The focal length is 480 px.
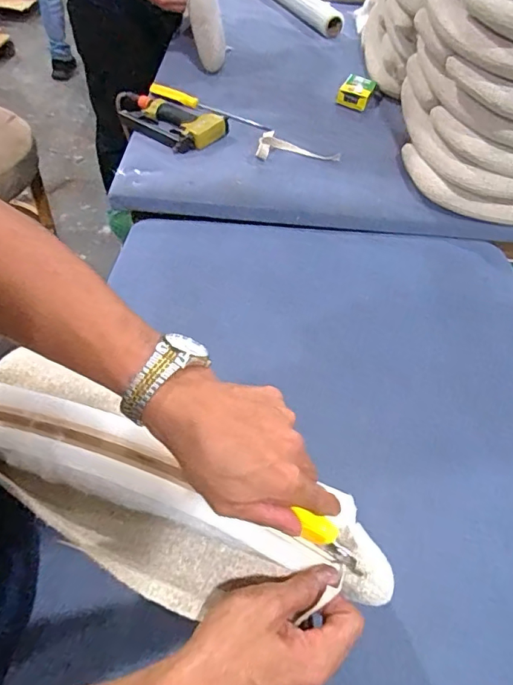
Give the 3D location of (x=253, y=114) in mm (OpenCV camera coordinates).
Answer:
(-9, -541, 1078)

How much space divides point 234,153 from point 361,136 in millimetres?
318

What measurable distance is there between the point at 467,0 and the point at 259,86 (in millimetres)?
629

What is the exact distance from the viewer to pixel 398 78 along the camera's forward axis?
1.121 meters

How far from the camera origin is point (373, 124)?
1095 millimetres

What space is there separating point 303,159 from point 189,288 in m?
0.388

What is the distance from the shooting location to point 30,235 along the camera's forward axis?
0.350 metres

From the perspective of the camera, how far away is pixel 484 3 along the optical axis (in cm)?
65.3

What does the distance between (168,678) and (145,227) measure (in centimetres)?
71.7

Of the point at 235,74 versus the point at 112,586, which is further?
the point at 235,74

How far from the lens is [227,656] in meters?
0.324

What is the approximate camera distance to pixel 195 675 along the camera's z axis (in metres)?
0.318

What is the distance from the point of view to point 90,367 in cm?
34.0

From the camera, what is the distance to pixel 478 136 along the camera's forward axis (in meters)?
0.763

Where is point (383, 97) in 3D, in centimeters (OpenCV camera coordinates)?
(33.5, -65.0, 116.9)

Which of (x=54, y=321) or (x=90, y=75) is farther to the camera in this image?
(x=90, y=75)

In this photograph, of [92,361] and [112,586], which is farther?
[112,586]

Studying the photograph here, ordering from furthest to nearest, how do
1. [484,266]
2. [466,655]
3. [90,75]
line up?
[90,75] → [484,266] → [466,655]

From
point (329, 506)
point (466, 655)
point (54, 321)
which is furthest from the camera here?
point (466, 655)

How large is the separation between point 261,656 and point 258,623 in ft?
0.057

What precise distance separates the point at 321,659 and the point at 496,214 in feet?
2.643

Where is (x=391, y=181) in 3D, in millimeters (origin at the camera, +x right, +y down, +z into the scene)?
(275, -329, 923)

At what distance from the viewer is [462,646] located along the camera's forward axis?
538mm
